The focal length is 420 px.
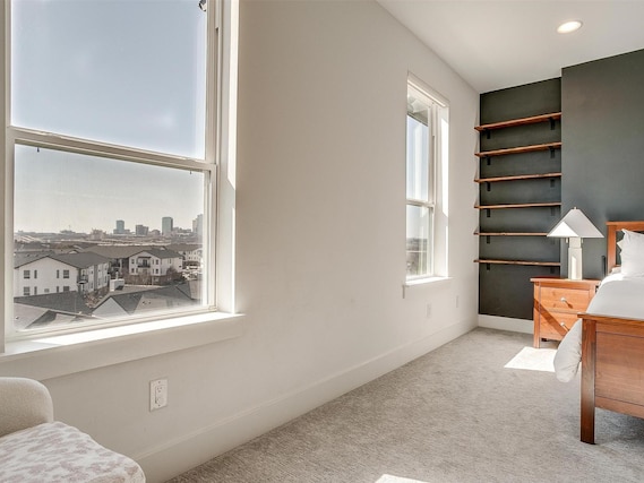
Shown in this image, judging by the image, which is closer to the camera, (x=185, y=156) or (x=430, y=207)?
(x=185, y=156)

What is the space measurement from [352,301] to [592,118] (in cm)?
304

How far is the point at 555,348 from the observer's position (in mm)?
3821

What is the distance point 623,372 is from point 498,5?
252 cm

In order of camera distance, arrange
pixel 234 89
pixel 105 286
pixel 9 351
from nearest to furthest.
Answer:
pixel 9 351 < pixel 105 286 < pixel 234 89

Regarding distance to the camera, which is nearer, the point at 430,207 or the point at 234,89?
the point at 234,89

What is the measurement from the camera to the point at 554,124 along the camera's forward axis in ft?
14.1

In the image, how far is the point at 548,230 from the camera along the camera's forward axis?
172 inches

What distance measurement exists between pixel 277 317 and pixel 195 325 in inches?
21.1

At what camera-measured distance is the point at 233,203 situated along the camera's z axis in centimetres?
198

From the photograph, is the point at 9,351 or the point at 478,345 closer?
the point at 9,351

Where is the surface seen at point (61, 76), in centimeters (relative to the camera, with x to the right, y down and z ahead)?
(-93, -59, 150)

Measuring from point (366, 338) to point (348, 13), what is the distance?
2.16m

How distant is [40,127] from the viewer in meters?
1.46

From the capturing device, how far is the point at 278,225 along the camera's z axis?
7.28 ft

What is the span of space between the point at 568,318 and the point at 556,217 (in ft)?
3.69

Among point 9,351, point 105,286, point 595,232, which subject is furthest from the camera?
point 595,232

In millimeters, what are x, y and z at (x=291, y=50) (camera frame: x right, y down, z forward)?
(-166, -1036, 2272)

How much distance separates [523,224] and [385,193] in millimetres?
2210

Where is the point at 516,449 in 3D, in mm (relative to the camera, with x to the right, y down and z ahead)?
(928, 993, 1995)

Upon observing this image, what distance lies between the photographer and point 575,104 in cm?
404

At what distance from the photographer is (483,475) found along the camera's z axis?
1.77m

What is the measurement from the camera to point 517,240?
180 inches
